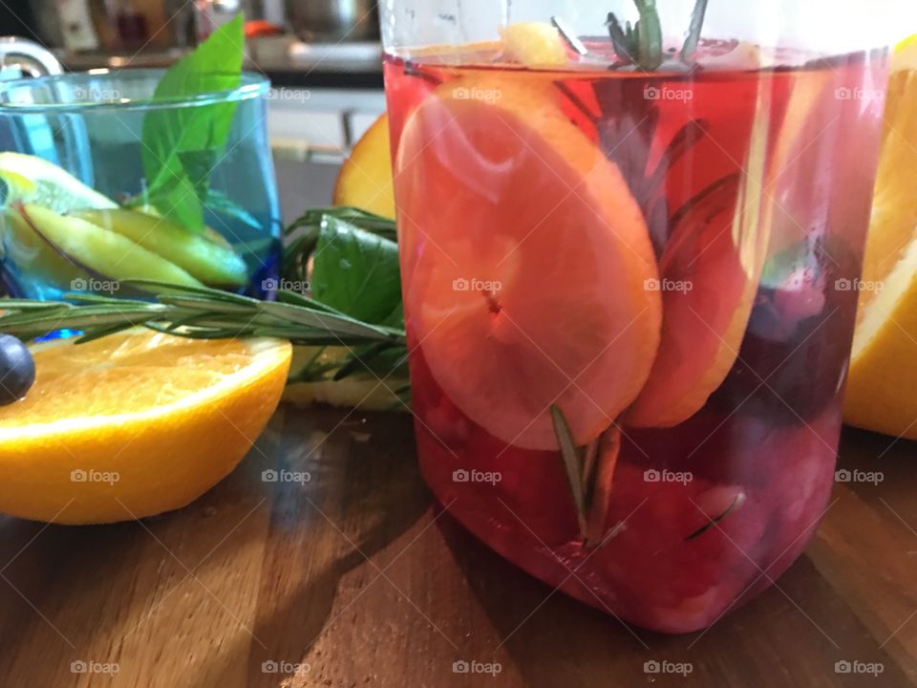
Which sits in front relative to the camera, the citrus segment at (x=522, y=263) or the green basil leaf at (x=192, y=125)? The citrus segment, it seems.
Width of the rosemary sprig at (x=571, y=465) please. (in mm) Somewhere near 3 mm.
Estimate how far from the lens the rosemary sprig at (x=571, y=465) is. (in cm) About 19.4 cm from the camera.
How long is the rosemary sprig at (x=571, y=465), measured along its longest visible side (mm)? I make the rosemary sprig at (x=571, y=465) about 23 mm.
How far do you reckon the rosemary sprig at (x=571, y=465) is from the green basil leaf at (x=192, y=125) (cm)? About 14.5 cm, straight-line.
